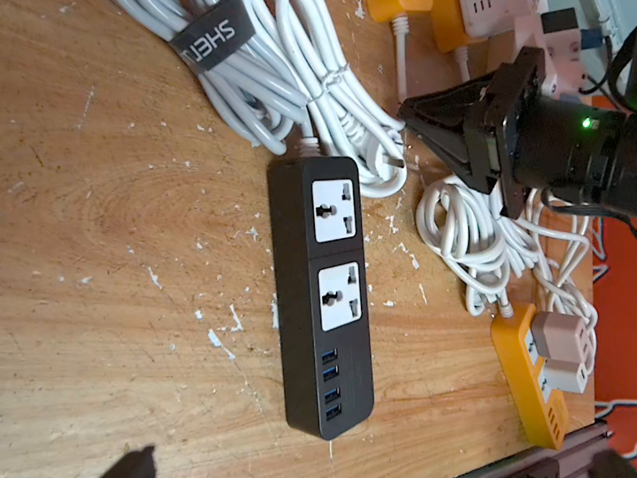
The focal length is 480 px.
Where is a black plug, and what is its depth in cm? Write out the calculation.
Location: (312, 186)
Endpoints: (277, 301), (366, 294)
Size in pixels = sqrt((366 - 277)**2 + (301 - 294)**2) = 89 px
Real size ~ 5.6 cm
Depth = focal length * real size / size in pixels = 480 * 5.6 / 89 = 30.2 cm
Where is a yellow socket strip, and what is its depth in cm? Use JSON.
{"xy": [542, 412], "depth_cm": 49.2}
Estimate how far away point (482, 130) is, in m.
0.298
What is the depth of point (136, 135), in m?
0.239
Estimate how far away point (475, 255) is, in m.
0.407
